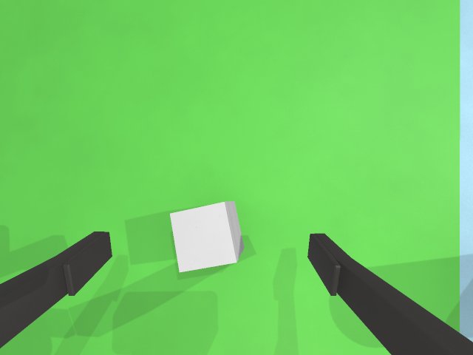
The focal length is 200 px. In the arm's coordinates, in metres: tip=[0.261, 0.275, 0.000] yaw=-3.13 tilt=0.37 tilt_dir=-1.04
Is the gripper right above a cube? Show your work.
Cube: at (207, 236)
Where the gripper would land: (213, 242)
Offset right in the picture: about -0.004 m
Offset up in the picture: about 0.003 m
Picture right, in the arm's axes = (cos(yaw), sin(yaw)) = (cos(-3.13), sin(-3.13)) = (-1.000, -0.012)
Picture up, in the arm's axes = (-sin(yaw), cos(yaw)) = (0.012, -1.000)
Move = offset right * picture right + offset up * picture up = -0.004 * (-1.000, -0.012) + 0.003 * (0.012, -1.000) = (0.004, -0.003) m
Target = tip + move = (0.261, 0.275) + (0.004, -0.003) = (0.265, 0.272) m
Length of the move = sqrt(0.004^2 + (-0.003)^2) = 0.005 m
Lined up (within 0.02 m)? 0.005 < 0.02, so yes
